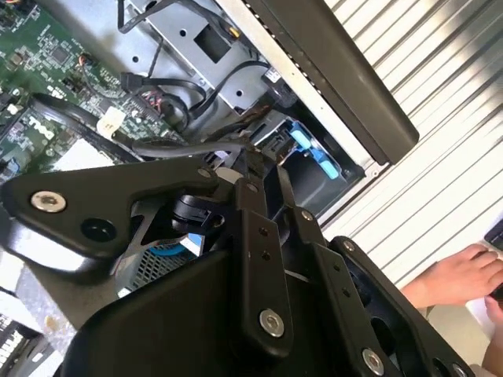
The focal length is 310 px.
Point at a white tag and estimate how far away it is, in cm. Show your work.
Pixel: (114, 117)
Endpoints: (103, 117), (118, 128)
Apparent size = √((118 - 103)² + (128 - 117)²) = 19 px
Actual size ≈ 1.3 cm
Distance = focal length × actual size / apparent size = 310 × 1.3 / 19 = 21.2 cm
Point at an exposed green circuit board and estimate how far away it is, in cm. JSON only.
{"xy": [39, 53], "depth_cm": 29.2}
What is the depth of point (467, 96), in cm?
38.3
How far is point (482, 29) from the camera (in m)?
0.358
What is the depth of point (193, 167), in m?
0.108
